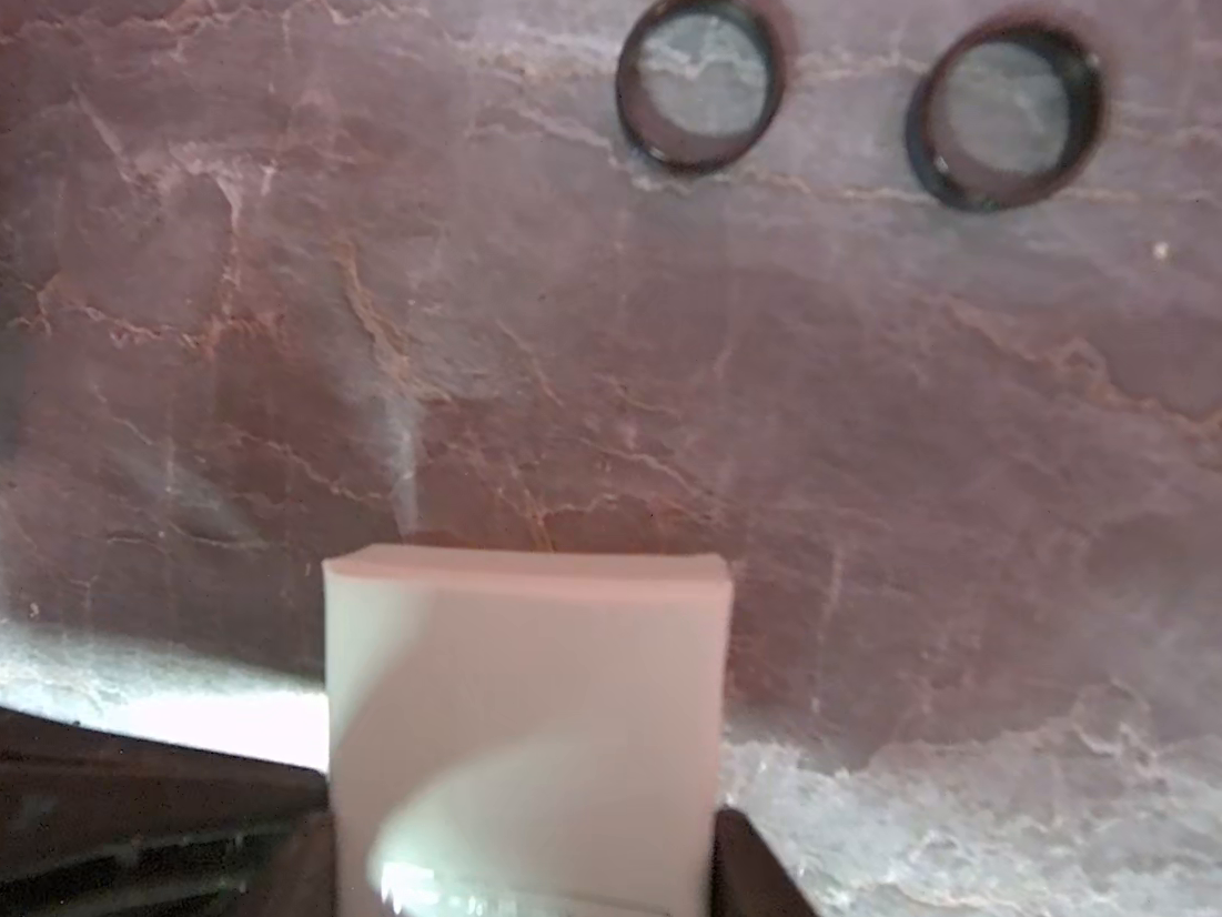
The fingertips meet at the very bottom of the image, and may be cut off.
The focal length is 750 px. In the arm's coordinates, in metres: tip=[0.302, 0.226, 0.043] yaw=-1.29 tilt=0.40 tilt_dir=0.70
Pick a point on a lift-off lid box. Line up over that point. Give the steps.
Lift-off lid box: pixel (528, 665)
Going straight down, the gripper lands at: (510, 863)
Offset right in the picture ~ 0.002 m
Offset up in the picture ~ 0.026 m
Picture right, in the arm's axes = (cos(yaw), sin(yaw)) = (cos(-1.29), sin(-1.29)) = (0.277, -0.961)
Picture up, in the arm's axes = (-sin(yaw), cos(yaw)) = (0.961, 0.277)
Move = offset right * picture right + offset up * picture up = 0.002 * (0.277, -0.961) + 0.026 * (0.961, 0.277) = (0.026, 0.005) m
Target = tip + move = (0.302, 0.226) + (0.026, 0.005) = (0.328, 0.231) m
Distance to move = sqrt(0.026**2 + 0.005**2) = 0.026 m
Already lined up (within 0.02 m)? 0.026 >= 0.02, so no
